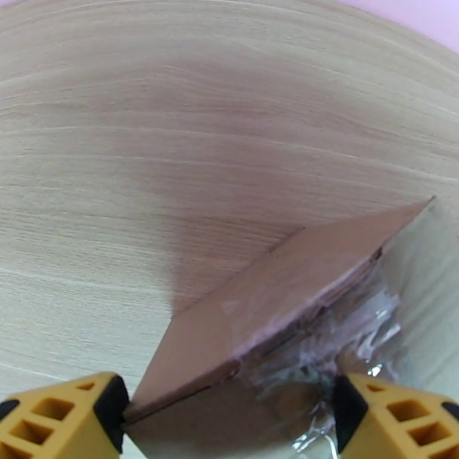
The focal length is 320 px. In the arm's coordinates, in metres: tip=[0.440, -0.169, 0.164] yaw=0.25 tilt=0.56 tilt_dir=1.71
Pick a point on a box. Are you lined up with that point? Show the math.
Box: pixel (232, 386)
Where the gripper would land: (234, 389)
Offset right in the image ≈ -0.002 m
Offset up in the image ≈ 0.006 m
Image right, in the arm's axes = (cos(yaw), sin(yaw)) = (cos(0.25), sin(0.25)) = (0.969, 0.247)
Image up, in the arm's axes = (-sin(yaw), cos(yaw)) = (-0.247, 0.969)
Move = offset right × image right + offset up × image up = -0.002 × (0.969, 0.247) + 0.006 × (-0.247, 0.969) = (-0.003, 0.005) m
New position = tip + move = (0.440, -0.169) + (-0.003, 0.005) = (0.437, -0.164) m
Length of the move = √((-0.003)² + 0.005²) = 0.006 m
Lined up (within 0.02 m)? 0.006 < 0.02, so yes
